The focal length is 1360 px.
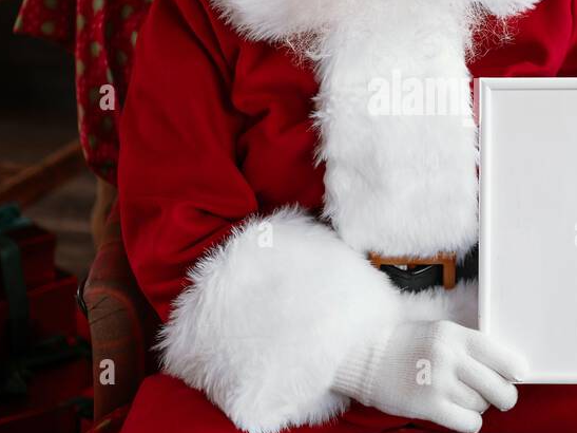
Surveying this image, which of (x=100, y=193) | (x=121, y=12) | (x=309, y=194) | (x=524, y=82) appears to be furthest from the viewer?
(x=100, y=193)

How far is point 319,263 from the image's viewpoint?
1.70 m

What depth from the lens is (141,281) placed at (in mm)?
1776

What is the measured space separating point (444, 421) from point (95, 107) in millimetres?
990

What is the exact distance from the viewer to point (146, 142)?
1.81 metres

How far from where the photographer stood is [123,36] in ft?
7.69

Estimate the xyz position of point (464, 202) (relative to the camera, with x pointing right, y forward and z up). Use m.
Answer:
(0.23, 1.74, 0.02)

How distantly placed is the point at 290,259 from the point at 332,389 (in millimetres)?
168

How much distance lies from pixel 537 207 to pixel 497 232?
6 cm

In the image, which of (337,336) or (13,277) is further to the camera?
(13,277)

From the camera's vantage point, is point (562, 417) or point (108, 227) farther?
point (108, 227)

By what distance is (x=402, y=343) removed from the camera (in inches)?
63.6

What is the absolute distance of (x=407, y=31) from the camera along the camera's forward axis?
5.87ft

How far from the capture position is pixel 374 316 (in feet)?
5.46

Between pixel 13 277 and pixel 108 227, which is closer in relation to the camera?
pixel 108 227

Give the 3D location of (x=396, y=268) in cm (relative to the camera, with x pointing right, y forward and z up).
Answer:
(14, 178, -7)

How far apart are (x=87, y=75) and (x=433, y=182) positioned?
81 cm

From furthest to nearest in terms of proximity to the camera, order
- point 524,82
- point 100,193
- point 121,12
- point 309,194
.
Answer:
1. point 100,193
2. point 121,12
3. point 309,194
4. point 524,82

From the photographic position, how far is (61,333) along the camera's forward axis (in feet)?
8.63

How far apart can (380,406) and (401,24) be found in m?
0.51

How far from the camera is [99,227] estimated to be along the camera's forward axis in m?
2.89

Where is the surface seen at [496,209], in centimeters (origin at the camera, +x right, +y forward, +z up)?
(24, 156, 1)

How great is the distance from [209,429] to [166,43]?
0.54 m
